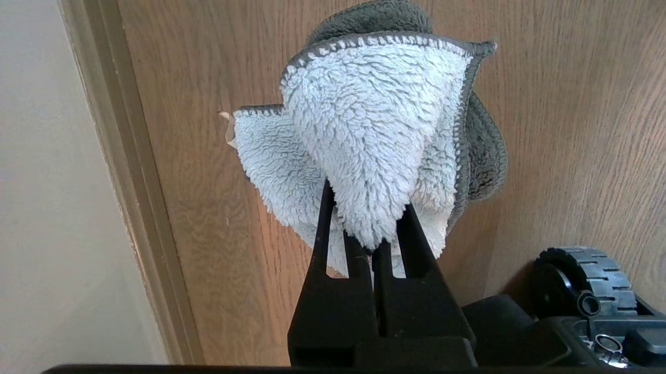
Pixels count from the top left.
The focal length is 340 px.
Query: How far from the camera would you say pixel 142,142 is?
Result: 44.4 centimeters, roughly.
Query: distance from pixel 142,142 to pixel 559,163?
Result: Roughly 57.1 centimeters.
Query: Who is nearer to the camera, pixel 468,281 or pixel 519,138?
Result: It looks like pixel 519,138 is nearer.
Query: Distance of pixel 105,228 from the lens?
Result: I'd estimate 39.7 centimeters.
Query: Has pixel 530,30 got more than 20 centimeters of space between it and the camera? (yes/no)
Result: yes
